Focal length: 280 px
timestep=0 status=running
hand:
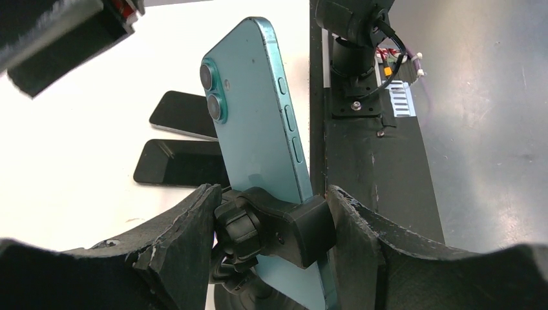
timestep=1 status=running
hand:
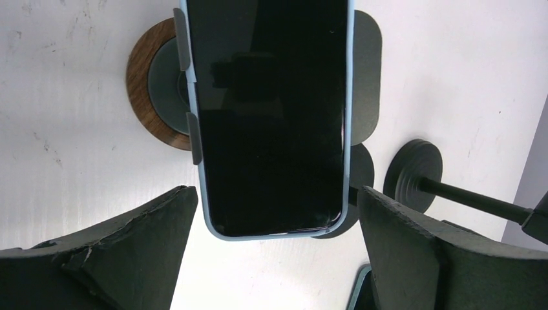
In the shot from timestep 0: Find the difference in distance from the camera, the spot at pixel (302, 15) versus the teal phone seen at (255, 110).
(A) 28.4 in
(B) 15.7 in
(B)

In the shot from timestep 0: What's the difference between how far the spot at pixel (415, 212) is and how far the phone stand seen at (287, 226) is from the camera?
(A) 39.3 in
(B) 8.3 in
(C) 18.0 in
(B)

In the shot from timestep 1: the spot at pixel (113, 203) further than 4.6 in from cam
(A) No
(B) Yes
(B)

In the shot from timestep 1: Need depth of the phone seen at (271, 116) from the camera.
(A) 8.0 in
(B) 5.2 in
(B)

